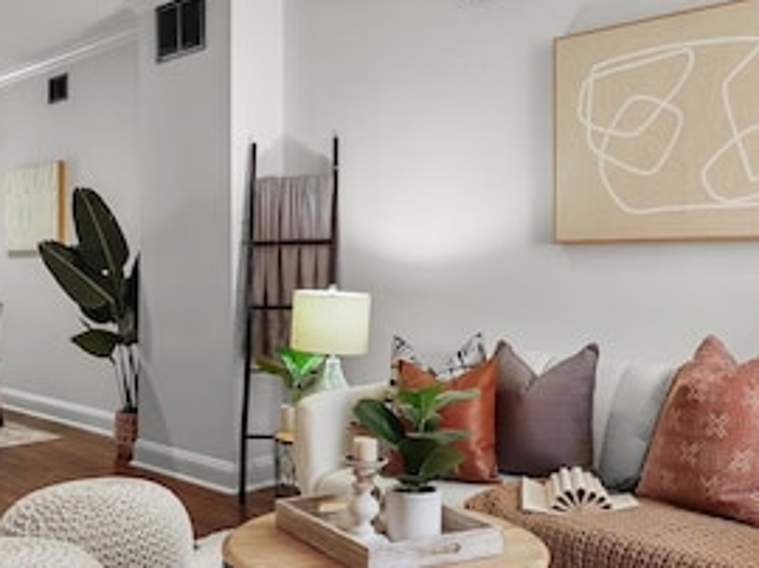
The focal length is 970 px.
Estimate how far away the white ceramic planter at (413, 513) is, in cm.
201.0
